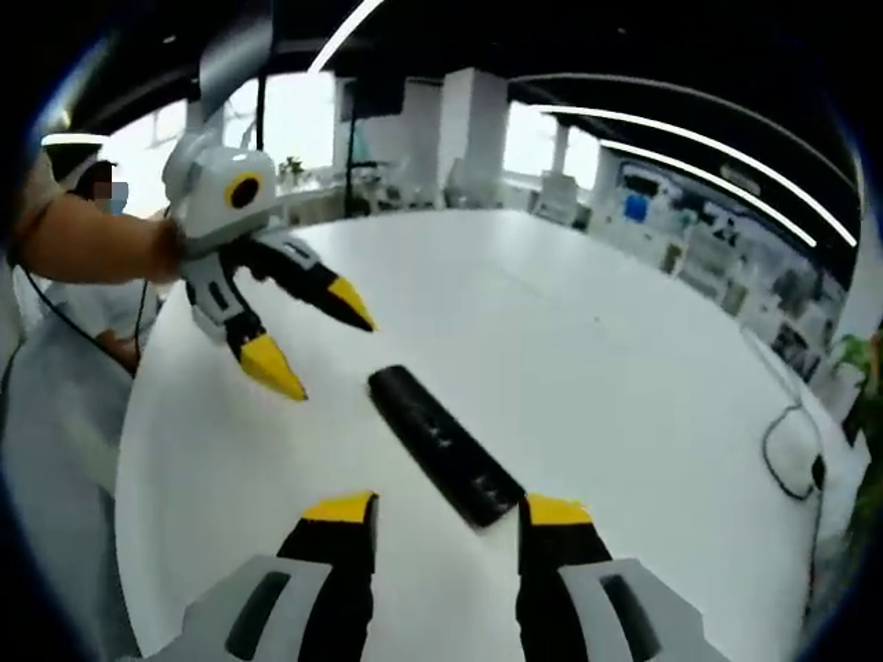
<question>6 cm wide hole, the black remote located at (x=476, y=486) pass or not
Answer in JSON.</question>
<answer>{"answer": true}</answer>
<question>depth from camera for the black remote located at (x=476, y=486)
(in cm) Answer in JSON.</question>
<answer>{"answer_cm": 16.5}</answer>
